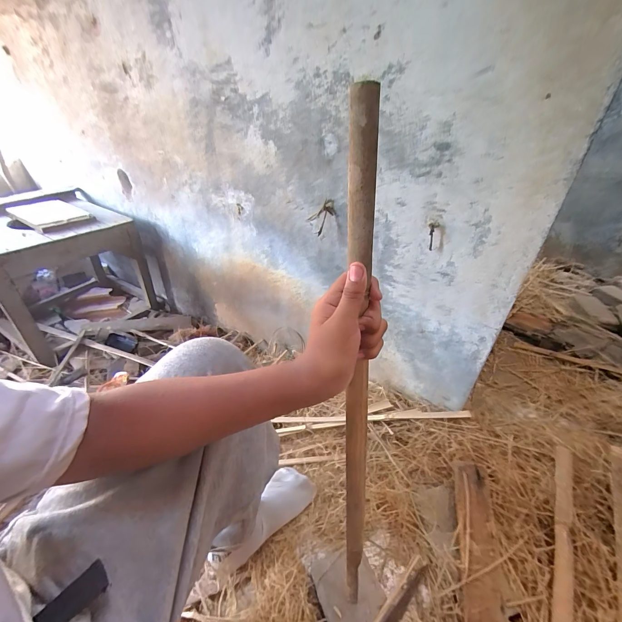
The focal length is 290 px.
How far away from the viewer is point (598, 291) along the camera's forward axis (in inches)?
51.86

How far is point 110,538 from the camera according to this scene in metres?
0.29

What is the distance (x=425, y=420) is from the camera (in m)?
0.77

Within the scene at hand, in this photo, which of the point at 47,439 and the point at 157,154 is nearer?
the point at 47,439

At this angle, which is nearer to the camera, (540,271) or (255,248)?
(255,248)

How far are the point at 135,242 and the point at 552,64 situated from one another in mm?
1165

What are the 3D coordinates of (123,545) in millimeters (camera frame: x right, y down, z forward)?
(-184, 230, 287)

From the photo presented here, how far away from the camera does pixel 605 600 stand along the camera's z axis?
494 mm

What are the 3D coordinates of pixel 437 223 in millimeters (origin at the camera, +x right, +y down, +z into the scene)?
(252, -174, 580)

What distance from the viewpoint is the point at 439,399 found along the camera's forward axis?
31.77 inches

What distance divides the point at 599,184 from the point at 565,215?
157mm

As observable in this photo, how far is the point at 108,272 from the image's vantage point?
133.0 cm

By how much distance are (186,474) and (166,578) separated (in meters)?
0.09

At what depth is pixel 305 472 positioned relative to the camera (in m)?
0.72

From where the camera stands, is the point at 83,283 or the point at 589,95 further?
the point at 83,283

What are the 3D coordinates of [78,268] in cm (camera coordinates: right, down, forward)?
(-103.5, -19.1, 130.5)

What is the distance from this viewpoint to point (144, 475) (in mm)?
309

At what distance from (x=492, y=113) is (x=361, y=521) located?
654mm

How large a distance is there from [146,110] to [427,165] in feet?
2.45

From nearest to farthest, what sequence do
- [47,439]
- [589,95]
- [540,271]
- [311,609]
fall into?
[47,439] → [589,95] → [311,609] → [540,271]

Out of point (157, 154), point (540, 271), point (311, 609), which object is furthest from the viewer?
point (540, 271)

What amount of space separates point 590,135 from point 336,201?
16.61 inches

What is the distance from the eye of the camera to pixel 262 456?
418mm
